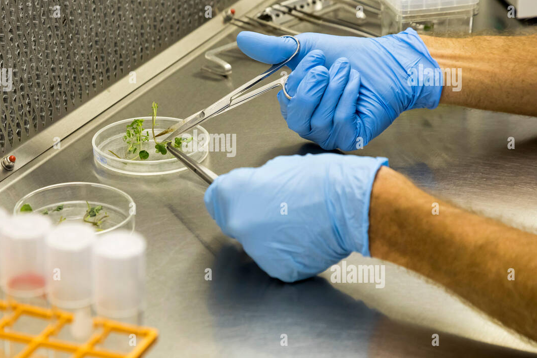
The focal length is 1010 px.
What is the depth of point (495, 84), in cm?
85.0
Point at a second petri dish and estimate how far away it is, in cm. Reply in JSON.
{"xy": [155, 161], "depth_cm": 78.7}
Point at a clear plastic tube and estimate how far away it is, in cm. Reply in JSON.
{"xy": [71, 276], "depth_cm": 60.1}
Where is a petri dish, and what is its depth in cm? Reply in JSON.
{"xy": [79, 204], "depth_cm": 74.4}
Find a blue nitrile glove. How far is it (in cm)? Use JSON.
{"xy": [374, 97], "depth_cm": 81.4}
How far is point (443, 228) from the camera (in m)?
0.653
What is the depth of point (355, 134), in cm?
80.6
